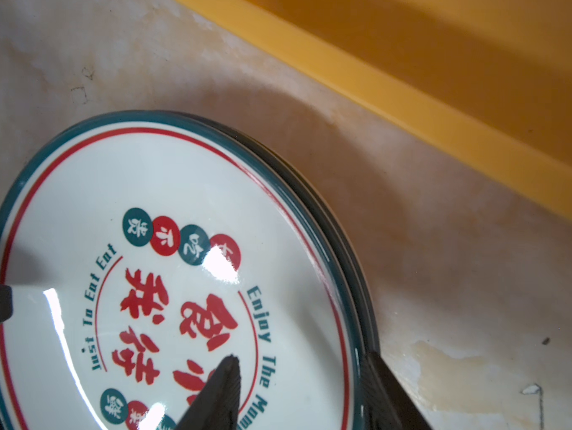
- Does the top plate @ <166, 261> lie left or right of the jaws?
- Left.
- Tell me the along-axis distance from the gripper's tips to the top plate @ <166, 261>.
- Around 4.8 centimeters.
